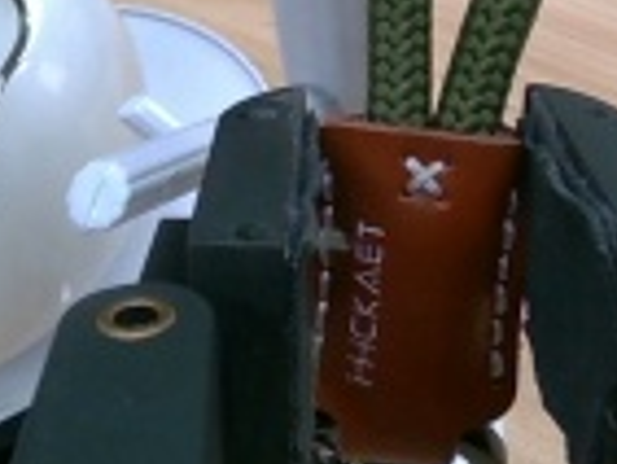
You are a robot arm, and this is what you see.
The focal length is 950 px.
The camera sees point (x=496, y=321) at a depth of 9.6cm.
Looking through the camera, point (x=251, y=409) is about 7.9cm away.
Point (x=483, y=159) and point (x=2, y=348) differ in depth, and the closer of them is point (x=483, y=159).
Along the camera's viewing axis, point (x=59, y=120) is 20.8cm out.
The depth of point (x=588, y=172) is 8.3cm.
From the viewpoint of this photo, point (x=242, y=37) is 35.0cm away.
